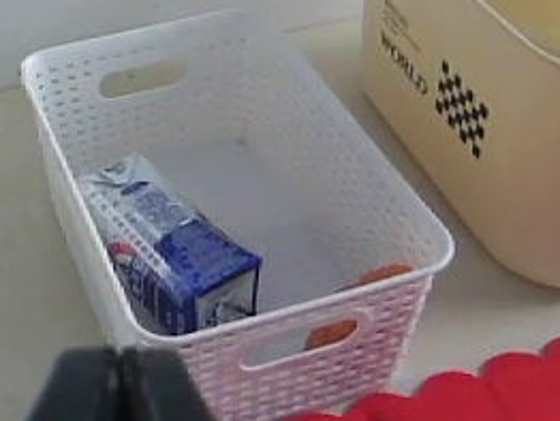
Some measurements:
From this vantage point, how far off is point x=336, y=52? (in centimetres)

It's 71.9cm away.

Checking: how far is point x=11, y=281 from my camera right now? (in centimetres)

It's 54.9cm away.

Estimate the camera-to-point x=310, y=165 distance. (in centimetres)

57.0cm.

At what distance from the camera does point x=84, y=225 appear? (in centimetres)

Close to 48.1cm.

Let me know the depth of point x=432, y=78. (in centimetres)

57.8cm from the camera.

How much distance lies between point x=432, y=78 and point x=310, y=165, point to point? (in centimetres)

~8.0cm

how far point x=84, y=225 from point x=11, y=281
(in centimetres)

Estimated: 9.1cm.

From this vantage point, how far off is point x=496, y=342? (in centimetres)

Looks like 54.5cm.

